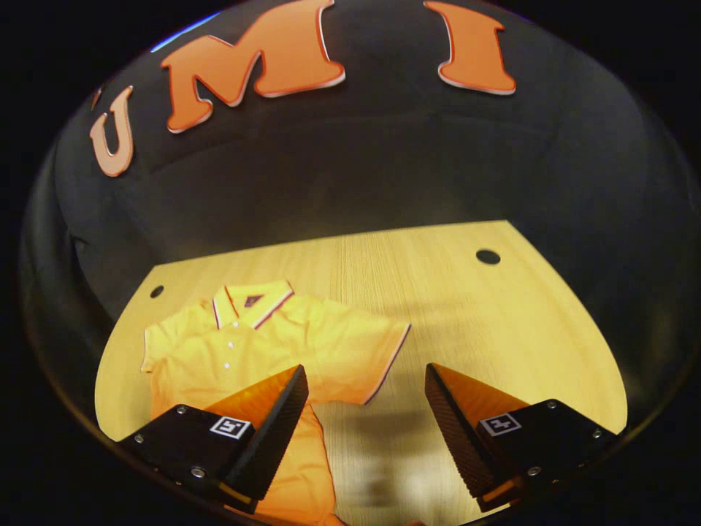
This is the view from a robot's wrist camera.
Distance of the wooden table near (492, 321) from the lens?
Roughly 11.2 inches.
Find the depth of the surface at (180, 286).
18.2 inches.
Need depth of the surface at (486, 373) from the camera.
Around 8.8 inches.
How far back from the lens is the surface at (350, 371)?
Roughly 10.4 inches from the viewpoint.
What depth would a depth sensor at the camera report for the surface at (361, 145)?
Looks like 14.6 inches.
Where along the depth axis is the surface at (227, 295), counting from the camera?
Estimated at 16.3 inches.
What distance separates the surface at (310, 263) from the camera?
It's about 18.4 inches away.
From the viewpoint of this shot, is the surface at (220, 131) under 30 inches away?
Yes
